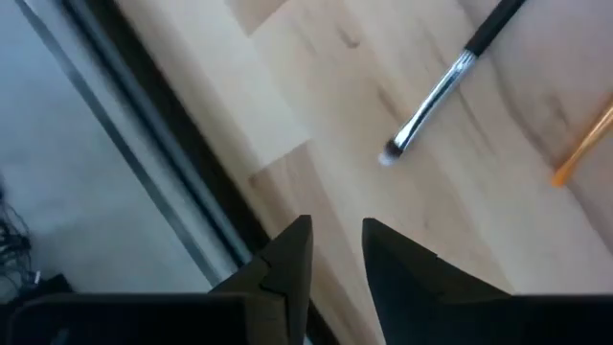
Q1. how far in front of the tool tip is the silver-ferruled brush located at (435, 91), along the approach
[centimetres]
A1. The silver-ferruled brush located at (435, 91): 2.6 cm.

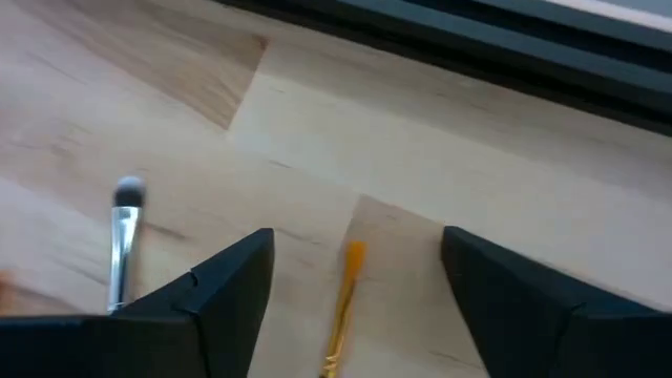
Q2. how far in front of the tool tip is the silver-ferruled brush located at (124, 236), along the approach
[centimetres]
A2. The silver-ferruled brush located at (124, 236): 1.1 cm.

